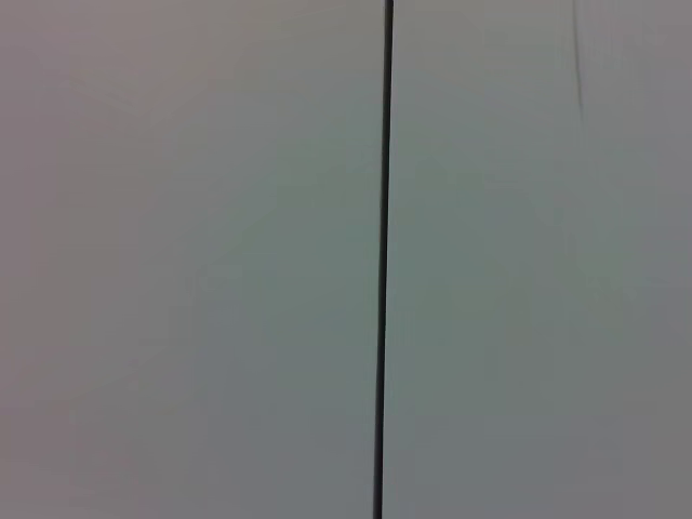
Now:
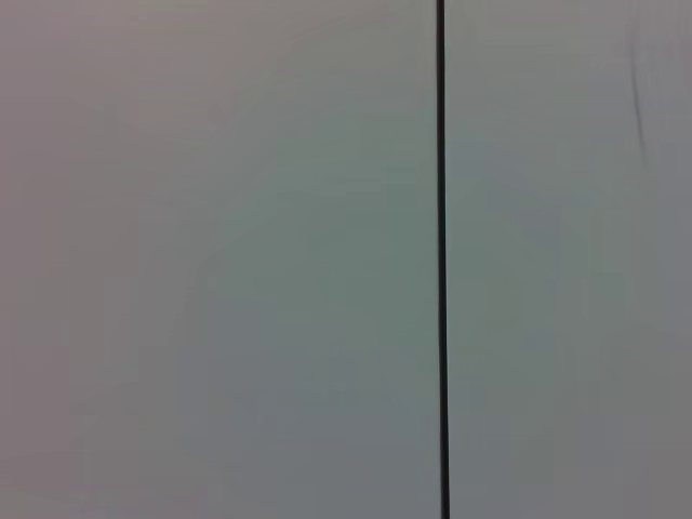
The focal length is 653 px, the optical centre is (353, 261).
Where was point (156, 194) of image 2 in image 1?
[97, 140]
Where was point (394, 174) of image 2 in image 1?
[338, 127]
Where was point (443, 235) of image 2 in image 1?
[386, 189]
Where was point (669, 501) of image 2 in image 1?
[593, 449]
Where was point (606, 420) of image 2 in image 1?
[535, 370]
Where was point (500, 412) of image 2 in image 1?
[434, 362]
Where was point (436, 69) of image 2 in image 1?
[383, 23]
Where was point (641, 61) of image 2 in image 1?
[583, 21]
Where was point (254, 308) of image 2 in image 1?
[196, 258]
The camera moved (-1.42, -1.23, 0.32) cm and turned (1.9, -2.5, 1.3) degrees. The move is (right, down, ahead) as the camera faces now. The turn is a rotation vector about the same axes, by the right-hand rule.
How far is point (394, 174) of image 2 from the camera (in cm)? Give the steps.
Match in image 1: (338, 127)
Lens distortion: small
Corrected for the turn = (338, 127) rotated by (-1.9, 2.5, -1.3) degrees = (364, 149)
Parallax in x = 364 - 394 = -30 px
Pixels from centre = 364 - 353 = 11 px
Depth = (focal length × move right - pixels from centre × move ahead) / parallax = (653 × (-1.42) - 11 × 0.32) / (-30) = (-927.26 - 3.52) / (-30) = -930.78 / (-30) = 31.0 cm
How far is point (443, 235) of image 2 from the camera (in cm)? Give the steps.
Match in image 1: (386, 189)
Lens distortion: small
Corrected for the turn = (386, 189) rotated by (-1.9, 2.5, -1.3) degrees = (413, 210)
Parallax in x = 413 - 443 = -30 px
Pixels from centre = 413 - 353 = 60 px
Depth = (focal length × move right - pixels from centre × move ahead) / parallax = (653 × (-1.42) - 60 × 0.32) / (-30) = (-927.26 - 19.2) / (-30) = -946.46 / (-30) = 31.5 cm
